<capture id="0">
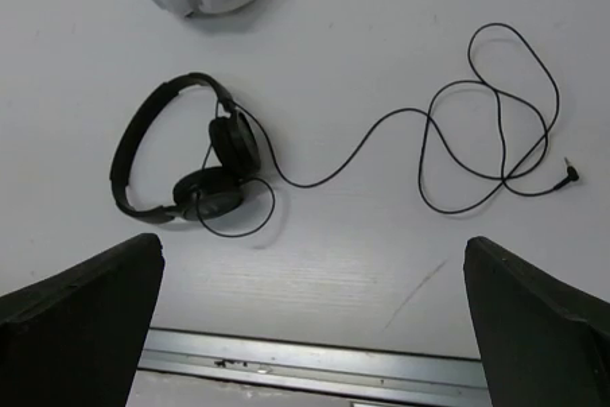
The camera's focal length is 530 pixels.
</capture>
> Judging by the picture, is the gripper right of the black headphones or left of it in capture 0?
right
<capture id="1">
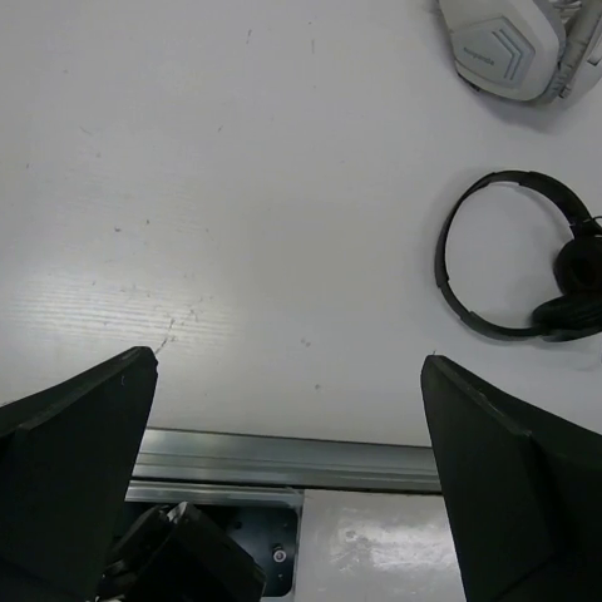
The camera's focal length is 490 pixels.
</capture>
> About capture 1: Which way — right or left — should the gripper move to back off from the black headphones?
left
